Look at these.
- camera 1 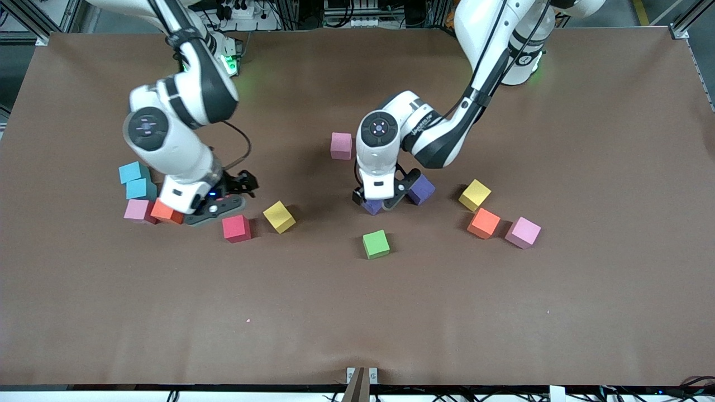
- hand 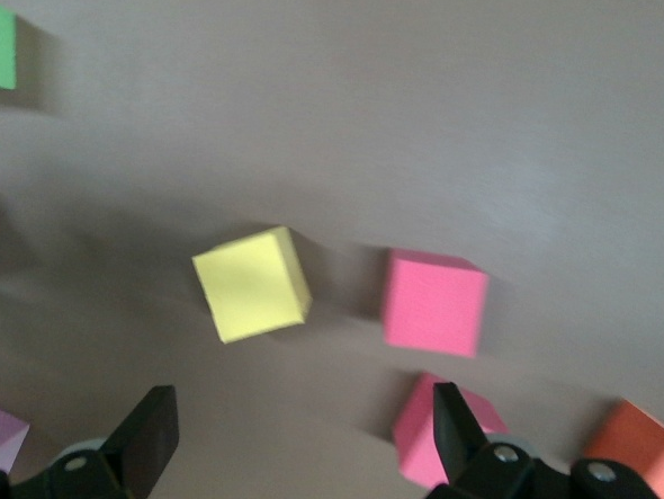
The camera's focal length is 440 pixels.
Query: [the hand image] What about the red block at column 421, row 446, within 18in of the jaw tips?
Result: Yes.
